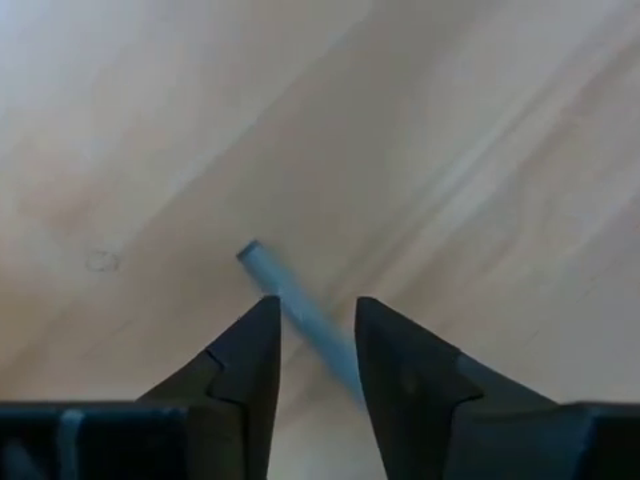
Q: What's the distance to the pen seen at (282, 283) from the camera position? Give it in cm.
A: Somewhere near 12.4 cm.
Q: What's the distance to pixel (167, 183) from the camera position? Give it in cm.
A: Somewhere near 12.3 cm.
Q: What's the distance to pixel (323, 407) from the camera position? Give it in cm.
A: Somewhere near 12.3 cm.
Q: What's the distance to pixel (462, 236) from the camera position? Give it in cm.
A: Somewhere near 12.7 cm.
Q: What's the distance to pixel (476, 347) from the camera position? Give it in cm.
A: Somewhere near 12.6 cm.
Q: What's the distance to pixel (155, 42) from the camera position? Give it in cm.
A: Somewhere near 12.5 cm.
